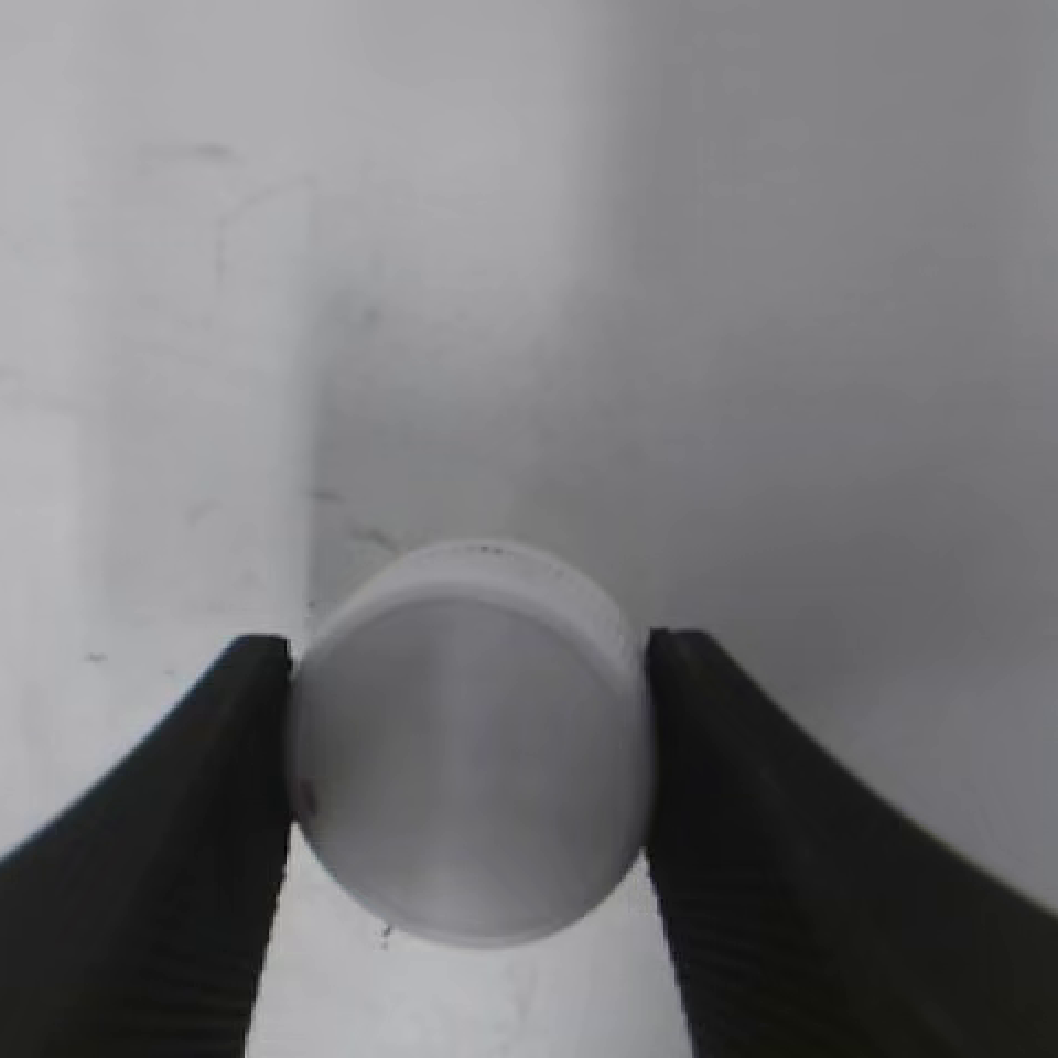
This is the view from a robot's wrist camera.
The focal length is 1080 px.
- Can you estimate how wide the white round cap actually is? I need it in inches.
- Close to 1.4 in.
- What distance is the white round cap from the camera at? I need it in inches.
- 4.2 in or so.
